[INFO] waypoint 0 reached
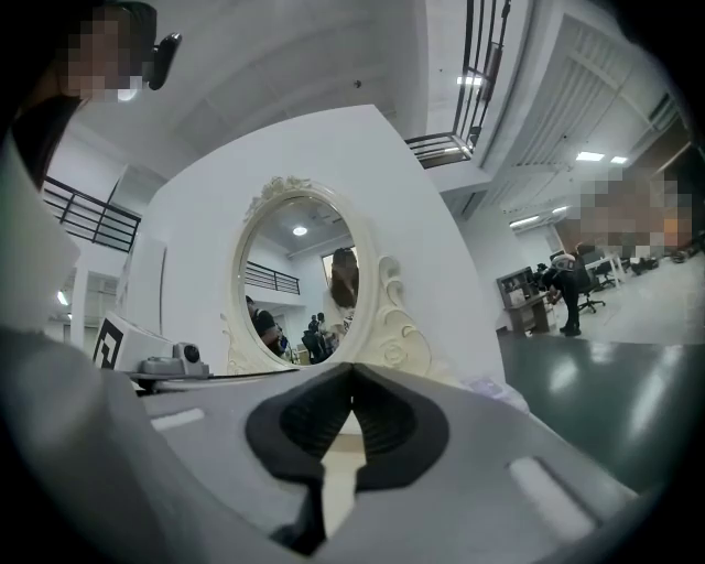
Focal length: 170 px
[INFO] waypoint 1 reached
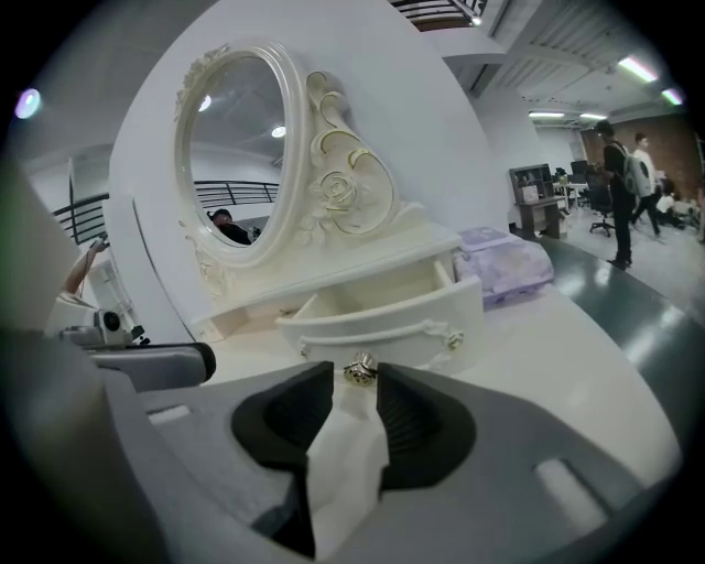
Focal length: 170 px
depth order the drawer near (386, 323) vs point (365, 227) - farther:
Point (365, 227)
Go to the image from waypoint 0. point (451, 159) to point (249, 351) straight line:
3499 millimetres
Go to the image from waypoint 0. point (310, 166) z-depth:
565 millimetres
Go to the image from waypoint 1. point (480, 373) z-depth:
106 millimetres
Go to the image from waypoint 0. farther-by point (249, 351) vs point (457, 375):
129 millimetres
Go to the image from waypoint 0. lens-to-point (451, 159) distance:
2180 millimetres
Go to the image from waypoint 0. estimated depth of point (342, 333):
440 millimetres
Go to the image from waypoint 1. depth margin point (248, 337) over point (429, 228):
139 millimetres
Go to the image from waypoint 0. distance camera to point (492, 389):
239 millimetres
